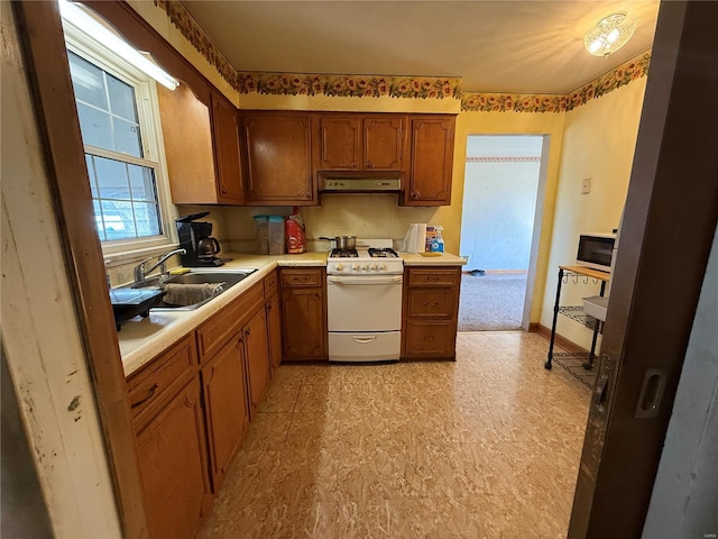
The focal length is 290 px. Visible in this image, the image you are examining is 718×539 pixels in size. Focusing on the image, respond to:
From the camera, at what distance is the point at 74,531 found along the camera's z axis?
0.38 meters

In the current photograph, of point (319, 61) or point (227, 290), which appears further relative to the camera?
point (319, 61)

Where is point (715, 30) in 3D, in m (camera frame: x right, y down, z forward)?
(0.51, -0.34, 0.41)

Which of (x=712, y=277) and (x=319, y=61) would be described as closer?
(x=712, y=277)

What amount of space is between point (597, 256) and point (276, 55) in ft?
9.11

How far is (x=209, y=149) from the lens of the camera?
1.92m

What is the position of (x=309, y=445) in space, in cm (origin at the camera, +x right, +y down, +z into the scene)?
(-28, 99, 161)

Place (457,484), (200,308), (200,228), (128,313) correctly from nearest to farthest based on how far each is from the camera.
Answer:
(128,313)
(200,308)
(457,484)
(200,228)

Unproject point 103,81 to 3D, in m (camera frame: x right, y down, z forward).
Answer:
(-1.38, -1.01, 1.54)

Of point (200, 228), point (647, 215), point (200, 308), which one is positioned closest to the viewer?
point (647, 215)

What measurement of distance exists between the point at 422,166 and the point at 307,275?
1360 mm

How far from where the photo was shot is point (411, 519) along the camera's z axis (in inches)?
48.7

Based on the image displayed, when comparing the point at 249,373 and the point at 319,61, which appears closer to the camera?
the point at 249,373

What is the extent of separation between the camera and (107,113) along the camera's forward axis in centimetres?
155

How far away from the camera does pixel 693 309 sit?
1.60 ft

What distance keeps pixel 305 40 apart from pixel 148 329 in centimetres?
203

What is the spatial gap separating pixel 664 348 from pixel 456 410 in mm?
1605

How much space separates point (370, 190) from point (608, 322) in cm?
206

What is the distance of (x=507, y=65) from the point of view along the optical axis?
7.29 feet

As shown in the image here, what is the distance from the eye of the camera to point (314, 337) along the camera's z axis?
94.7 inches

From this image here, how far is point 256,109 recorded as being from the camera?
238 cm

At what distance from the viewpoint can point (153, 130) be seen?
185 centimetres

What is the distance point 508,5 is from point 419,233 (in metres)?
1.57
